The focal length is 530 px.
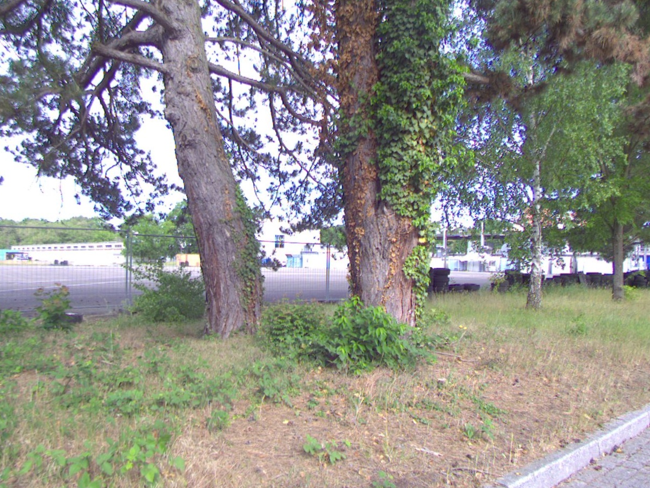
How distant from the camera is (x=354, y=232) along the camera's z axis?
651 cm

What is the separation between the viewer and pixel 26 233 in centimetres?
1099

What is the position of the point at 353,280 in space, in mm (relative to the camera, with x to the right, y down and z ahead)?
(335, 432, 6537)

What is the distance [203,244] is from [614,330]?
254 inches

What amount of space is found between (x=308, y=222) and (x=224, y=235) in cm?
757

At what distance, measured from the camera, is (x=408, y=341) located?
19.8ft

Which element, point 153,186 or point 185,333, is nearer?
point 185,333

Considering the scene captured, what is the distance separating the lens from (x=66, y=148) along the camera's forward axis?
1218 centimetres

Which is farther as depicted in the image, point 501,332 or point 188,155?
point 501,332

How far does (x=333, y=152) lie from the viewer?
21.8ft

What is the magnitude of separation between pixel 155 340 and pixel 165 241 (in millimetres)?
5310

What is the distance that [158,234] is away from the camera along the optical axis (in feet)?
43.7

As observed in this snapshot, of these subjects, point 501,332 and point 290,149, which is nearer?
point 501,332

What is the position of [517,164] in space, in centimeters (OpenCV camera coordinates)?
(562, -224, 1659)

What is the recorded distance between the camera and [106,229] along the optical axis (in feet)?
40.3

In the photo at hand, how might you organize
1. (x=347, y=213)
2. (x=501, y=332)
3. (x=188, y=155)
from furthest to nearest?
(x=501, y=332), (x=188, y=155), (x=347, y=213)

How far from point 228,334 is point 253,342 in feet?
1.65

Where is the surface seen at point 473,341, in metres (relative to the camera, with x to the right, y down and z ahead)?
(2.05, 1.31, 7.68)

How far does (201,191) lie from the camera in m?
7.11

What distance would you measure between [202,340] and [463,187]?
10348mm

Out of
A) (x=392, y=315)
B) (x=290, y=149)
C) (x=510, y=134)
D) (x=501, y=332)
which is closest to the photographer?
(x=392, y=315)

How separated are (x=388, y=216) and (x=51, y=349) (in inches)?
172

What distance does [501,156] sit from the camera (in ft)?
56.2
